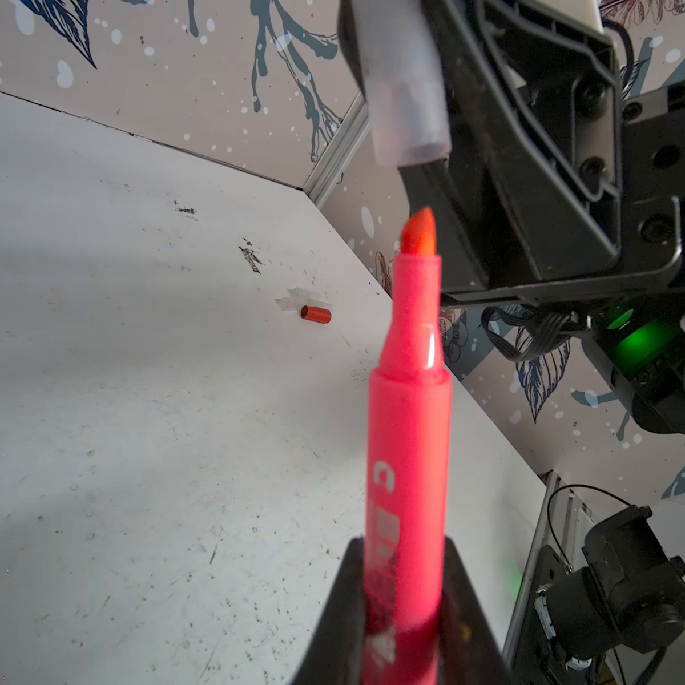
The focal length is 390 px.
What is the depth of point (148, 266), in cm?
37.5
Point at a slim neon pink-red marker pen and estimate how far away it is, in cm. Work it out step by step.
Location: (410, 379)
Edges: (368, 445), (448, 448)
Span in the image = sqrt((448 - 368)^2 + (448 - 445)^2) = 80 px
Physical span: about 1.3 cm
Distance from the camera = focal length * physical span / span in the image = 390 * 1.3 / 80 = 6.3 cm
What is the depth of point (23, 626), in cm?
17.4
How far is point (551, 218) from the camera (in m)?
0.098
